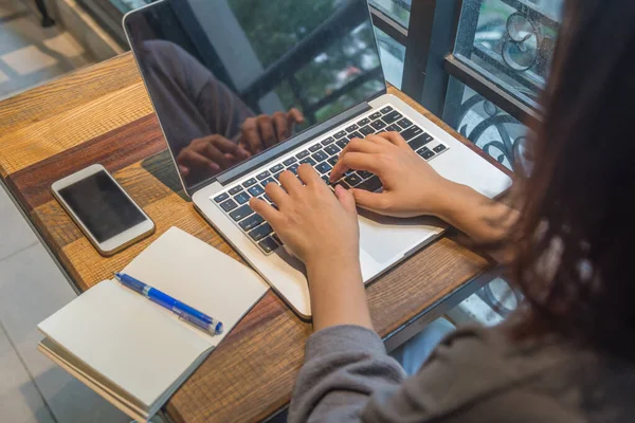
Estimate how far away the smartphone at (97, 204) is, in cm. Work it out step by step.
Edge pixels: (74, 172), (132, 244)
Actual span across the view: about 12.7 cm
Apparent span = sqrt((132 - 74)^2 + (244 - 172)^2) = 92 px
Focal length: about 560 px
Distance = focal length * actual span / apparent span = 560 * 12.7 / 92 = 77.3 cm
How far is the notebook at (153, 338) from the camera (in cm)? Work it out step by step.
Edge pixels: (211, 245), (83, 383)
Actual span across the view: about 21.6 cm
Apparent span = sqrt((211 - 83)^2 + (383 - 245)^2) = 188 px
Distance = focal length * actual span / apparent span = 560 * 21.6 / 188 = 64.3 cm
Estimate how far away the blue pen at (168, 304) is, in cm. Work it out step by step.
Edge pixels: (114, 274), (222, 331)
Actual span across the view: about 14.3 cm
Apparent span = sqrt((222 - 114)^2 + (331 - 274)^2) = 122 px
Distance = focal length * actual span / apparent span = 560 * 14.3 / 122 = 65.6 cm
